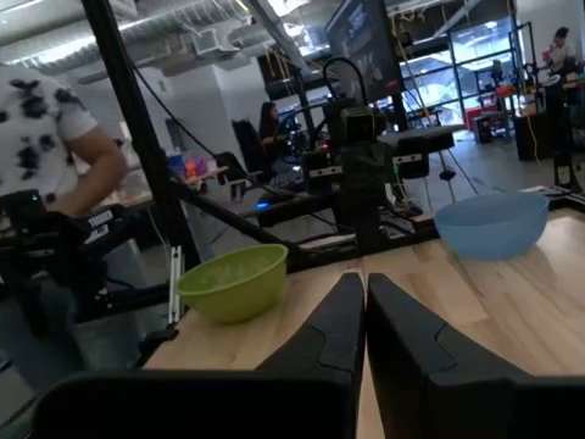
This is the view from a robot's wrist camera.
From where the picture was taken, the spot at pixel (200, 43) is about 474.6 centimetres away.
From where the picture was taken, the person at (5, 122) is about 89.0 centimetres away.
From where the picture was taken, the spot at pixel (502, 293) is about 47.6 centimetres away.
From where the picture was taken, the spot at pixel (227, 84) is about 485.9 centimetres away.
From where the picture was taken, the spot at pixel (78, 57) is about 406.9 centimetres away.
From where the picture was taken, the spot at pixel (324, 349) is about 6.4 centimetres away.
